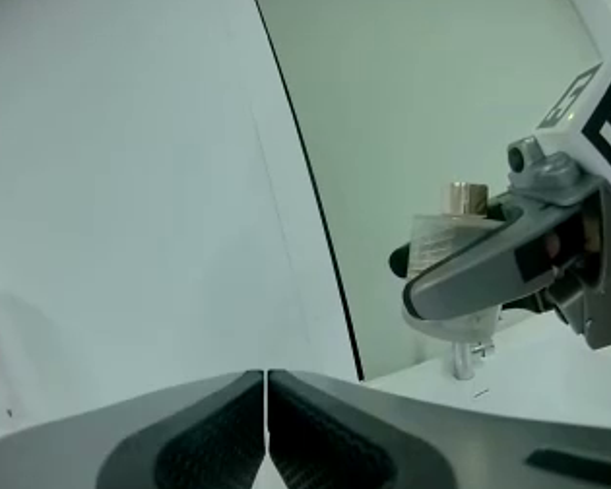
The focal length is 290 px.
[request] In this picture, how far from the camera is the surface at (127, 286), in cm?
[reply] I'd say 69.6 cm.
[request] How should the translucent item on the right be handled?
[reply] Gently, without squeezing hard
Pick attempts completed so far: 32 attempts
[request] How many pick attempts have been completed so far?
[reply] 32 attempts
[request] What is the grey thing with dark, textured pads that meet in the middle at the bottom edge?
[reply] A closed gripper
[request] Give me the range from the camera to the surface at (231, 268). Give it in cm.
[reply] It's about 70.8 cm away.
[request] distance from camera to the point at (449, 241), in cm?
[reply] It's 17.5 cm away.
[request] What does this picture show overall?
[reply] A robot gripper on the right holds a translucent object with a metallic top near a pale wall, while another gripper's closed fingers show at the bottom edge.
[request] From where the camera stands, is the surface at (491, 367) or the surface at (373, 53) closer?
[reply] The surface at (491, 367) is the nearer one.
